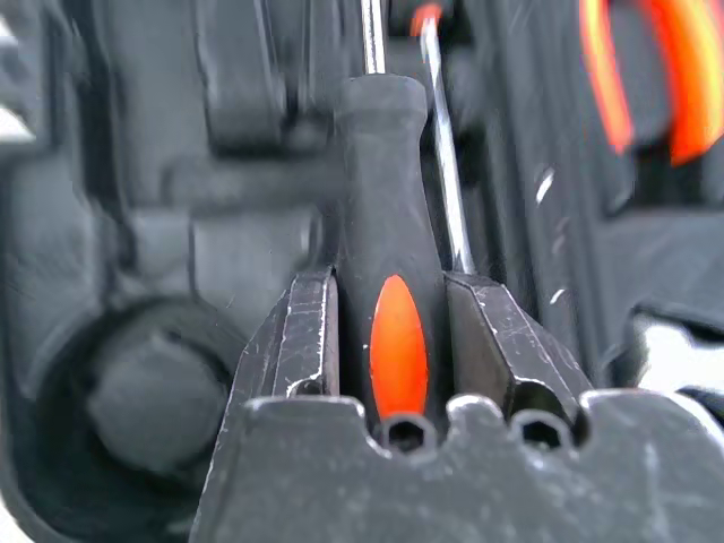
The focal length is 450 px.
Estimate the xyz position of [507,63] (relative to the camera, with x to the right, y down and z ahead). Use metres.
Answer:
(0.042, -0.059, 0.130)

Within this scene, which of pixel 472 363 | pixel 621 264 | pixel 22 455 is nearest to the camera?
pixel 472 363

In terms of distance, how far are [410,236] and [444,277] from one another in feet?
0.039

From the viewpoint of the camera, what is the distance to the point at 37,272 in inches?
4.42

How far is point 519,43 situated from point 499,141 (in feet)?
0.096

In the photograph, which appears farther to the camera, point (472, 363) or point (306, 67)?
point (306, 67)

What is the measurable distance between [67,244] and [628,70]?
0.170 m

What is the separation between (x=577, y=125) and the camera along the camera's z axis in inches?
5.01

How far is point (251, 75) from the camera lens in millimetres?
125

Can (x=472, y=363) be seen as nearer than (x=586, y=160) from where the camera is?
Yes

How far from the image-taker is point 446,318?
0.288 feet

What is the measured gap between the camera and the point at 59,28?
0.393 feet

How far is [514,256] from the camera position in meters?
0.126

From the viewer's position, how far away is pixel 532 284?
123 millimetres

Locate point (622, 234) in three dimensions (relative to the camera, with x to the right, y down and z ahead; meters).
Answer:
(0.074, -0.009, 0.127)

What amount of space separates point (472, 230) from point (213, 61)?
0.087 meters

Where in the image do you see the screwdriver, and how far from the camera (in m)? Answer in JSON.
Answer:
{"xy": [385, 338], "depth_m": 0.082}

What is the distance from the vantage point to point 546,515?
0.038 meters
